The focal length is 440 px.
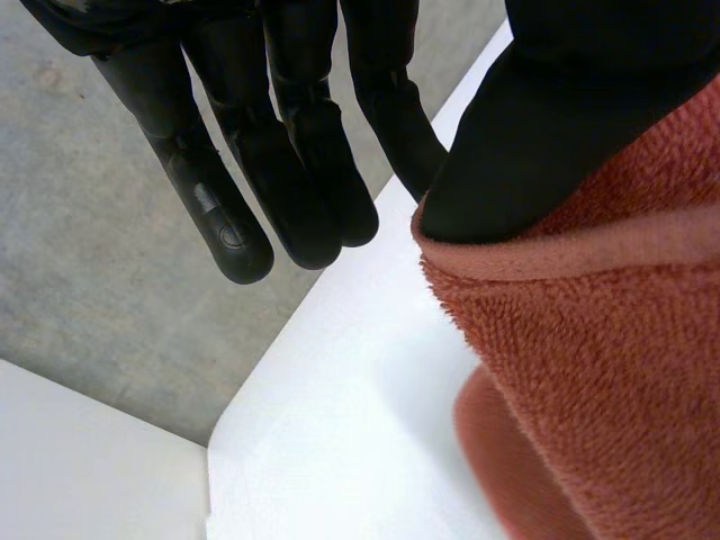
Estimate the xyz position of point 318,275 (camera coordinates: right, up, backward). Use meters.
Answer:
(-0.064, -0.002, -0.670)

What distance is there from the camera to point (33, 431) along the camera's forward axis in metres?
0.482

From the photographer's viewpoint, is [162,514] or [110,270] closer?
[162,514]

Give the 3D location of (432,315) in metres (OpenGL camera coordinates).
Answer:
(0.062, -0.036, -0.382)

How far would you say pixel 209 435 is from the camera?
664 mm

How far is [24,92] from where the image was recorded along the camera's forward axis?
0.499 m

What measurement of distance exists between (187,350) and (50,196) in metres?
0.260

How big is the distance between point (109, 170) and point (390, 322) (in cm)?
40.1

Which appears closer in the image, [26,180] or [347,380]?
[347,380]

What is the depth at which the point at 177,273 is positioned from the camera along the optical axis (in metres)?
0.601

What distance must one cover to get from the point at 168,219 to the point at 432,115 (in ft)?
1.362

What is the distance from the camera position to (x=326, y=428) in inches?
16.33

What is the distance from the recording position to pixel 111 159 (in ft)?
1.783

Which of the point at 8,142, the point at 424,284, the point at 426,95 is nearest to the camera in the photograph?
the point at 424,284

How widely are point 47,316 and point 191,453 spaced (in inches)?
10.26

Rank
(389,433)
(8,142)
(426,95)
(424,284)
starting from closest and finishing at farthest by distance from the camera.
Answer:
(389,433) < (424,284) < (8,142) < (426,95)

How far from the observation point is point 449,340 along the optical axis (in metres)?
0.347

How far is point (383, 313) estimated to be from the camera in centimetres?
45.2

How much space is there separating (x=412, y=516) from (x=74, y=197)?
0.526 meters

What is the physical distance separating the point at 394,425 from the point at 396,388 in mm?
33

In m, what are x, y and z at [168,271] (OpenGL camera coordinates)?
(-0.261, 0.003, -0.596)

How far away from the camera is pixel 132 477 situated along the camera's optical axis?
0.506 metres
